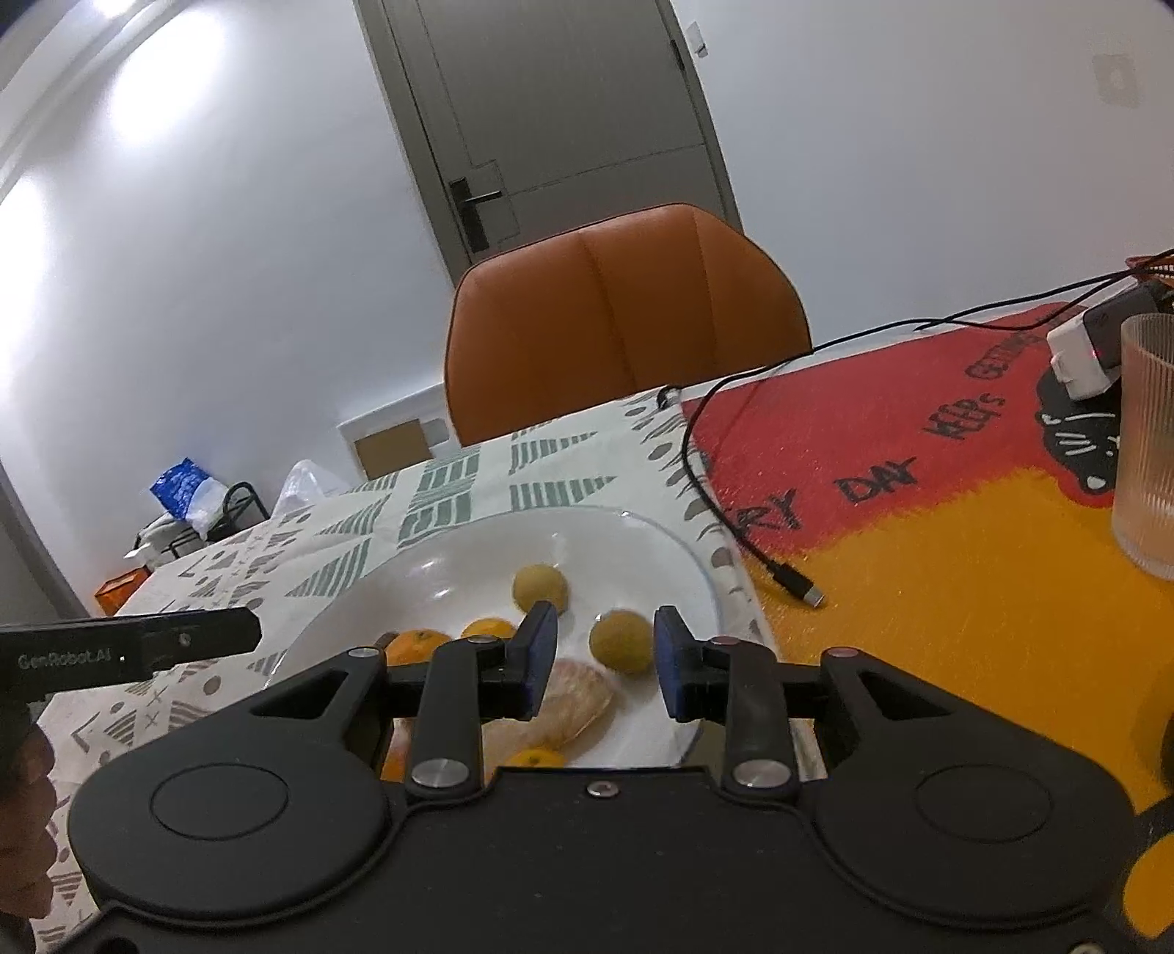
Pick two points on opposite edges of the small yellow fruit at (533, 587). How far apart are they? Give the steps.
True size ≈ 2.6 cm
Edges: (513, 587), (568, 589)
Size in the image = √((568 - 513)² + (589 - 587)²) = 55 px
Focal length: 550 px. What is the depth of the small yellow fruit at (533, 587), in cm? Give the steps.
Depth = focal length · true size / size in the image = 550 · 2.6 / 55 = 26.0 cm
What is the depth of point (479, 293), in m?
0.689
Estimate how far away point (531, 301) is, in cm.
70.2
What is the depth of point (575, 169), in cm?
143.6
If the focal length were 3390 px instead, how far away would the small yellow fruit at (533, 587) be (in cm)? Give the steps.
Depth = focal length · true size / size in the image = 3390 · 2.6 / 55 = 160.3 cm
